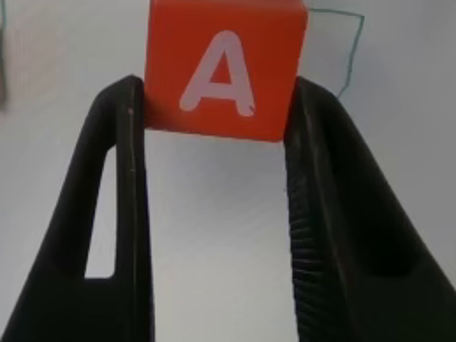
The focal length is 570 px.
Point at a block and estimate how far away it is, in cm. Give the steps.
Position in the image: (226, 25)
Endpoints: (147, 51), (296, 67)
Span in pixels = √((296 - 147)² + (67 - 51)²) = 150 px
Real span ≈ 3.0 cm
Distance = focal length × real span / span in pixels = 570 × 3.0 / 150 = 11.4 cm
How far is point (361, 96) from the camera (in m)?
0.185
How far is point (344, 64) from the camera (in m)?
0.181
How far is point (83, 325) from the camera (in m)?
0.074
